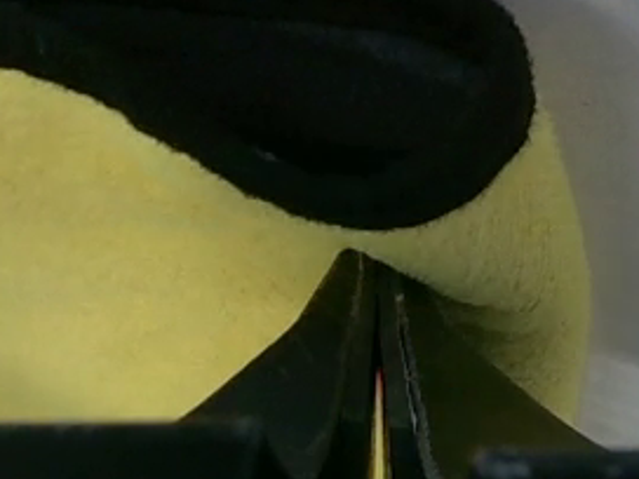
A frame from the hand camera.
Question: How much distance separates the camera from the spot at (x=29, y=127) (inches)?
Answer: 5.9 in.

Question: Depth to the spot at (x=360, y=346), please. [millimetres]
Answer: 103 mm.

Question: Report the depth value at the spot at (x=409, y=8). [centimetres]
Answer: 12.4 cm.

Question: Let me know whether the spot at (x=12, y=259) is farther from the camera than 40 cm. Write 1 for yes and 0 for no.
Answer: 0

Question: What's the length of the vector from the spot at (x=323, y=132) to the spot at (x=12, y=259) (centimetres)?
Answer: 6.7 cm.

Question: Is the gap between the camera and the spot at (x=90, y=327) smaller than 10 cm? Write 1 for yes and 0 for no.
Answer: 0

